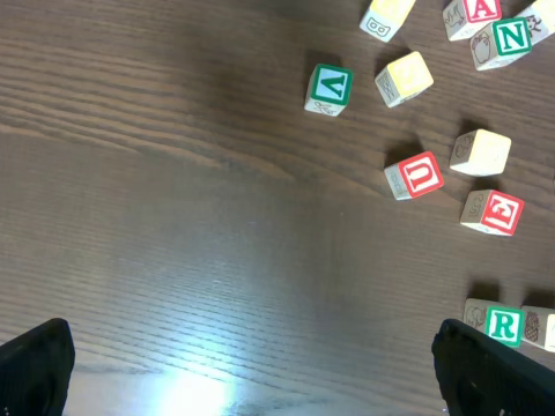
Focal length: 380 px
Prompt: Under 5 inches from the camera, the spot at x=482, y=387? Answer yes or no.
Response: yes

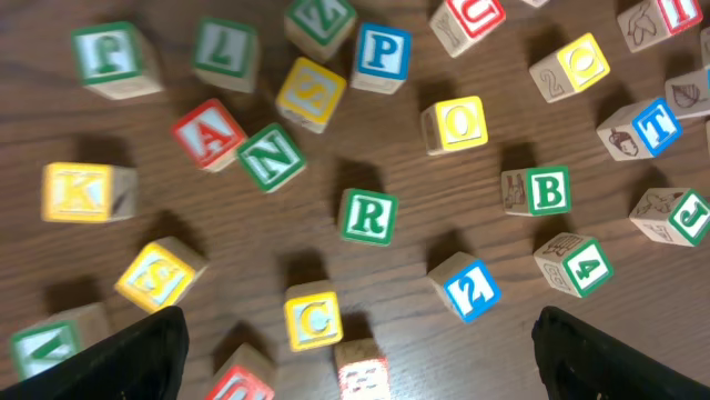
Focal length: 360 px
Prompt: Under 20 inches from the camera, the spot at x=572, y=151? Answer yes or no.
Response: yes

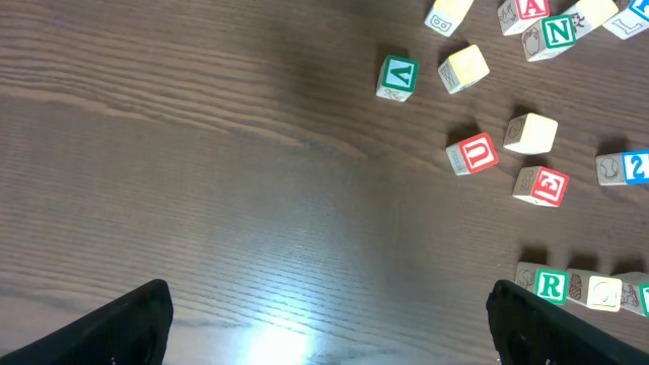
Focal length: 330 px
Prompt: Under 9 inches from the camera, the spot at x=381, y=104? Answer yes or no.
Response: no

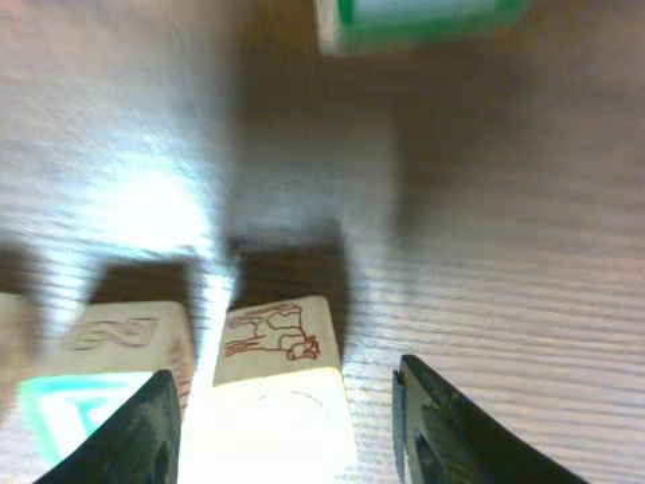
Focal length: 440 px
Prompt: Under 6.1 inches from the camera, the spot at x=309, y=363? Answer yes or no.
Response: yes

